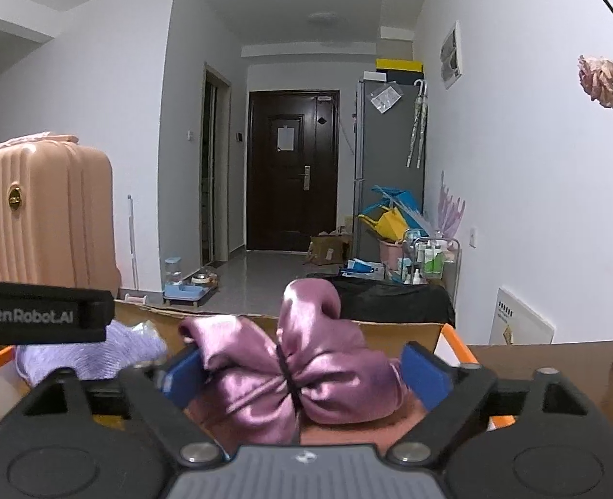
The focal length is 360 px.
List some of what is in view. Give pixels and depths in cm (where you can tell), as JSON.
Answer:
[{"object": "brown table", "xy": [549, 362]}, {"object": "shiny pink satin bow", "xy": [295, 370], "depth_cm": 11.9}, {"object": "lilac cloth", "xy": [88, 353], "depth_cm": 18.0}]

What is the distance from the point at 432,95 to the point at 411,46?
43.64 inches

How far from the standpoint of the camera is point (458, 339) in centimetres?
25.1

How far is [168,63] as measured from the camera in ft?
7.84

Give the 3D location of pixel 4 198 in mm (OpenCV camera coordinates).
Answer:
(-332, -59, 290)

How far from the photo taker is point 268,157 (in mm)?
4590

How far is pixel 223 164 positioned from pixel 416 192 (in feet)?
6.91

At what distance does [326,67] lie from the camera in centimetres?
425.0

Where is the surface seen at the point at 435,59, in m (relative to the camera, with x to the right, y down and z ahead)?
(0.918, -1.370, 2.218)

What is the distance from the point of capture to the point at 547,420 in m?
0.06

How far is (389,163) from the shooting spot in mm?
2747

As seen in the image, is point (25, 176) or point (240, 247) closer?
point (25, 176)

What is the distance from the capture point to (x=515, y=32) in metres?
0.98

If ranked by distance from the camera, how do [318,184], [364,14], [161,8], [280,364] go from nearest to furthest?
[280,364]
[161,8]
[364,14]
[318,184]

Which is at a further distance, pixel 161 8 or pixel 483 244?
pixel 161 8

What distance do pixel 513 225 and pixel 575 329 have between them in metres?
0.53

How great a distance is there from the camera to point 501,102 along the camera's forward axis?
120.7cm

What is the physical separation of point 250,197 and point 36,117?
288.5 centimetres
